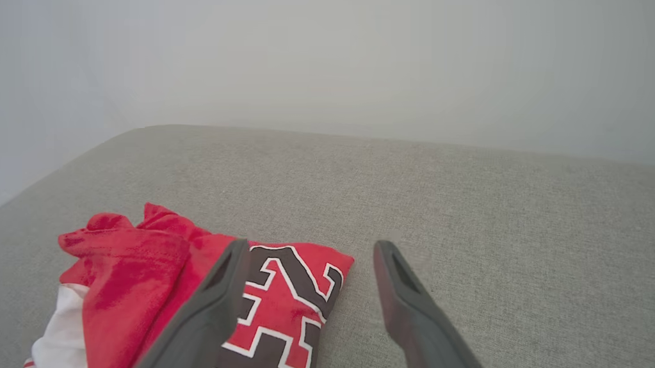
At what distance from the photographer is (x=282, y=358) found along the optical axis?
161mm

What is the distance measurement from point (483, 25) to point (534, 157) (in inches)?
9.03

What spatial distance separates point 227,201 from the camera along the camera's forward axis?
332mm

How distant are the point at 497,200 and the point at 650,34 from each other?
341 mm

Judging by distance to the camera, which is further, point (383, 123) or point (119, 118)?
point (119, 118)

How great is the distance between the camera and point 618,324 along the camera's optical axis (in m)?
0.190

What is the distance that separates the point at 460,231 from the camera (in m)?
0.260

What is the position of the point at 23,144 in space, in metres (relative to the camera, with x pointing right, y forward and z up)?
(-0.816, 0.784, 0.108)

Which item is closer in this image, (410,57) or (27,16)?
(410,57)

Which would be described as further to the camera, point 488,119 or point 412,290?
point 488,119

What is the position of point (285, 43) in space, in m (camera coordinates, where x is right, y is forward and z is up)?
(-0.079, 0.596, 0.263)

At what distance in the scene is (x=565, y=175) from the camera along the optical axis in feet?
1.035

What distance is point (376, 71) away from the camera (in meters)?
0.561

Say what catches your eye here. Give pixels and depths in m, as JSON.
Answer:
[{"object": "garment", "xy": [142, 284], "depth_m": 0.183}]

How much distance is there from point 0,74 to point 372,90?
91.1 cm

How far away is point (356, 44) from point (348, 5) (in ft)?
0.200

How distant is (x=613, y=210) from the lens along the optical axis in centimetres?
26.7

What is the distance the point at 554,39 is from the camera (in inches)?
17.46
